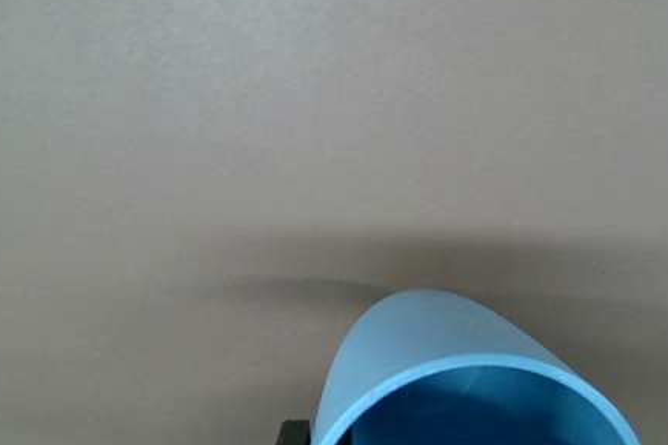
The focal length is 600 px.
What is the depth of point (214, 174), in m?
0.240
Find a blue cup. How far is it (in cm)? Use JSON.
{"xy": [460, 410], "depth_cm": 22.1}
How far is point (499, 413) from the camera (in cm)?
20.2
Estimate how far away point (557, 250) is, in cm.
24.4
